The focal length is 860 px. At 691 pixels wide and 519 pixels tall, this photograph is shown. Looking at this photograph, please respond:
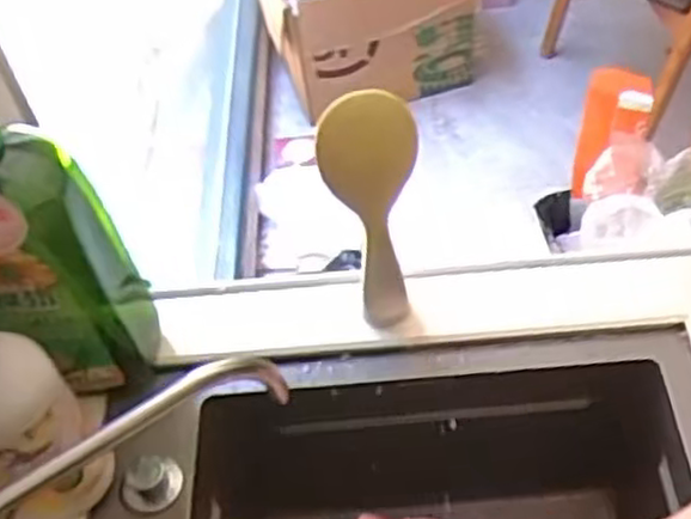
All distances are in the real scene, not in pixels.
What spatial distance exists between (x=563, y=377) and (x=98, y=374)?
350 millimetres

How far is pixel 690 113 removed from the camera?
212.4cm

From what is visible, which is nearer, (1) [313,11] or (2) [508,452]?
(2) [508,452]

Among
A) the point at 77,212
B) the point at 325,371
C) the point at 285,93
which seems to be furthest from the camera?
the point at 285,93

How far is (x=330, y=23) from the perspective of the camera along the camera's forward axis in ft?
6.032

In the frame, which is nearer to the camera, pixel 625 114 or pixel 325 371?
pixel 325 371

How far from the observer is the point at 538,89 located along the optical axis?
2097 millimetres

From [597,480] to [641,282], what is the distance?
0.188 meters

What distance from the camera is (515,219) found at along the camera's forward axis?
1956 mm

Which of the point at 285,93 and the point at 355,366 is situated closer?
the point at 355,366

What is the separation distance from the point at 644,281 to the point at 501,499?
0.247 meters

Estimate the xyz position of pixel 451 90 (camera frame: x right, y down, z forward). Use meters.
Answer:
(0.250, -0.396, 2.030)

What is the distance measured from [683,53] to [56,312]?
4.314 ft

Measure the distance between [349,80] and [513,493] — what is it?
133.4cm

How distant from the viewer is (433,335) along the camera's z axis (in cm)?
67.2

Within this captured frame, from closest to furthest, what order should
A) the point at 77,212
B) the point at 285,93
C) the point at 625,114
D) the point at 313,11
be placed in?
the point at 77,212
the point at 625,114
the point at 313,11
the point at 285,93

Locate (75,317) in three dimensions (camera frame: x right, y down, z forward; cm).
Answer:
(-17.8, 3.9, 59.3)

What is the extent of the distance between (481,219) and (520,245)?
0.359 ft

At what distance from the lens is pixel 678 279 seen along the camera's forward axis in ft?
2.253

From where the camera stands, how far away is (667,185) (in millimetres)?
800

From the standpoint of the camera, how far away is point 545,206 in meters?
0.857

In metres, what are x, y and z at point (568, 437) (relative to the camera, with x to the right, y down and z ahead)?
(0.188, 0.150, 0.712)

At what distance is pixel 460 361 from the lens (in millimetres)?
669
